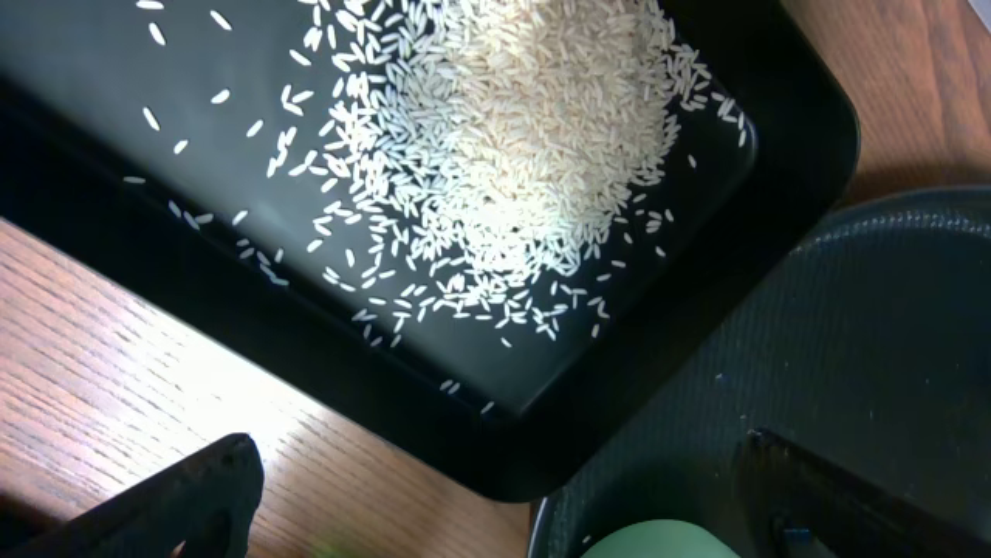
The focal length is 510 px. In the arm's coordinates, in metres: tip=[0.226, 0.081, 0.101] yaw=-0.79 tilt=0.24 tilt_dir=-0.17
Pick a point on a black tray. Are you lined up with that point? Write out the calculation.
Black tray: at (87, 70)
Where the gripper would land: (442, 280)
Error right in the picture ≈ -0.108 m
Error up in the picture ≈ 0.074 m
Picture right, in the arm's axes = (cos(yaw), sin(yaw)) = (cos(-0.79), sin(-0.79)) = (0.704, -0.710)
Picture up, in the arm's axes = (-sin(yaw), cos(yaw)) = (0.710, 0.704)
Move = error right × picture right + error up × picture up = -0.108 × (0.704, -0.710) + 0.074 × (0.710, 0.704) = (-0.023, 0.129) m
Goal = tip + move = (0.226, 0.081) + (-0.023, 0.129) = (0.203, 0.210) m
Distance to move = √((-0.023)² + 0.129²) = 0.131 m
Lined up (within 0.02 m)? 0.131 ≥ 0.02, so no
